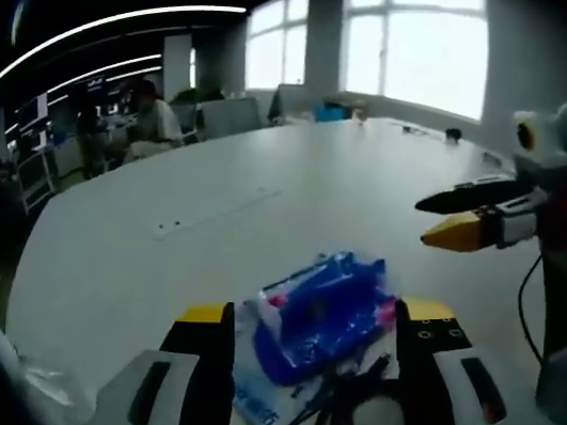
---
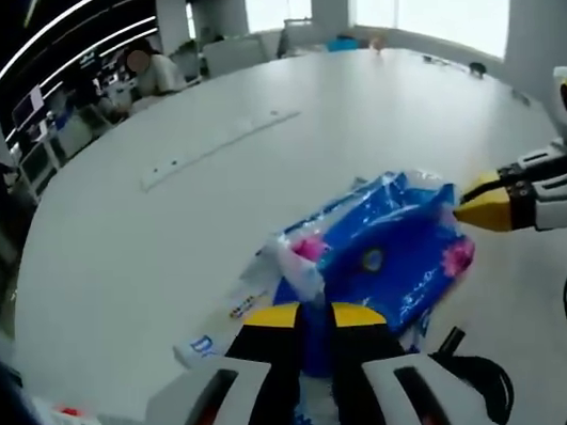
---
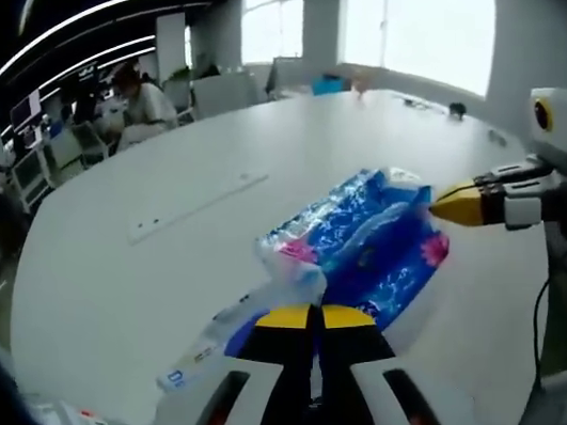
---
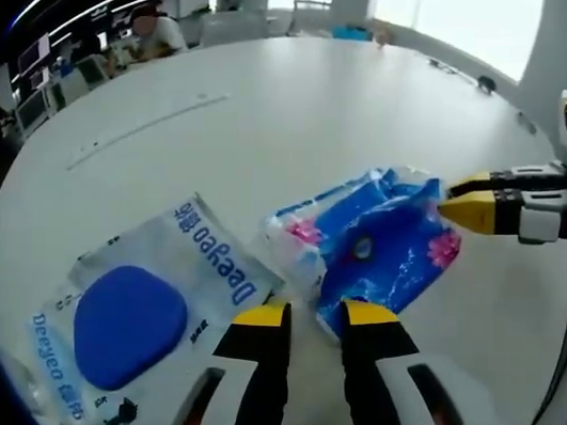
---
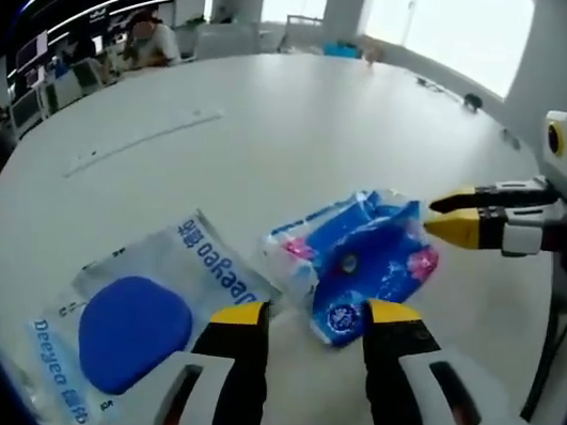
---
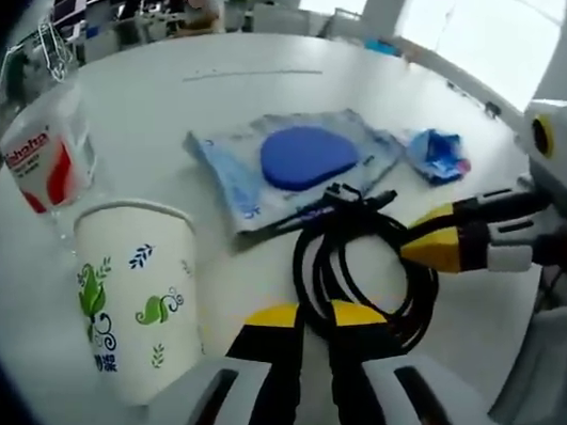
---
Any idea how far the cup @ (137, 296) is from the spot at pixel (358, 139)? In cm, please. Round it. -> 25 cm
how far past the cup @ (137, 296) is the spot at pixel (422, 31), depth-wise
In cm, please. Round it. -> 148 cm
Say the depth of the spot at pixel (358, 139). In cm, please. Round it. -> 24 cm
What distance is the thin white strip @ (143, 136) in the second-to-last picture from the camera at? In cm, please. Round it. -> 30 cm
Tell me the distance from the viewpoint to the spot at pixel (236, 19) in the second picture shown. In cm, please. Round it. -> 320 cm
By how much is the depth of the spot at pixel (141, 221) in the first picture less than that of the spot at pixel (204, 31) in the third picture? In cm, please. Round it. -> 359 cm
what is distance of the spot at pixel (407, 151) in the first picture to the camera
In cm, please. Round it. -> 79 cm
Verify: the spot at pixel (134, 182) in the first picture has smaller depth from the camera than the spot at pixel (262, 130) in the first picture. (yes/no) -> yes
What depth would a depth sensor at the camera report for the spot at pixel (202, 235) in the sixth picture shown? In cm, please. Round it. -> 15 cm
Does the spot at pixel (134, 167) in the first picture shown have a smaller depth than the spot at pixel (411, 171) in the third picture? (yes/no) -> no
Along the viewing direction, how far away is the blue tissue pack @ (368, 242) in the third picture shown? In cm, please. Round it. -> 13 cm
